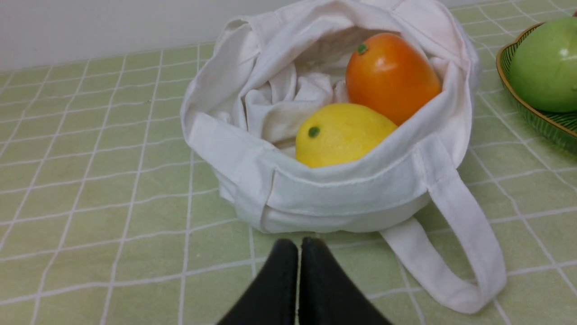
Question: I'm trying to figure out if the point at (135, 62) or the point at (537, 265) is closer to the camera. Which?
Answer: the point at (537, 265)

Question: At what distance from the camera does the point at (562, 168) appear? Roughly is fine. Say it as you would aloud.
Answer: thirty-four centimetres

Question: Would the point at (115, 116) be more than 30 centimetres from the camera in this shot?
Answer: yep

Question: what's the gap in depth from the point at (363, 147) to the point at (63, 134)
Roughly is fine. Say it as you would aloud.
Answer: nineteen centimetres

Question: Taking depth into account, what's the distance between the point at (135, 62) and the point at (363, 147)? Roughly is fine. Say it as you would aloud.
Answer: thirty-nine centimetres

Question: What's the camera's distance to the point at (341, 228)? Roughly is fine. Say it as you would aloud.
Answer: twenty-five centimetres

